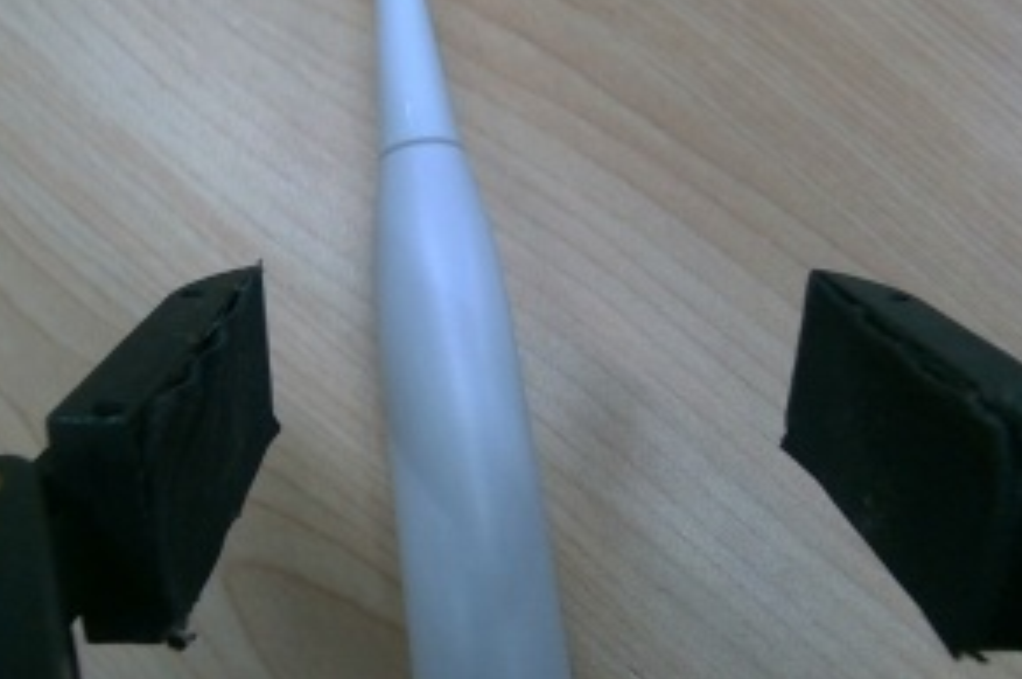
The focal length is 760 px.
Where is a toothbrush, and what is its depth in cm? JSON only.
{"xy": [467, 502], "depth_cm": 11.9}
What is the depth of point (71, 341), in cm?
14.2
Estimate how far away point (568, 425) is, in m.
0.146
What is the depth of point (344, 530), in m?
0.137
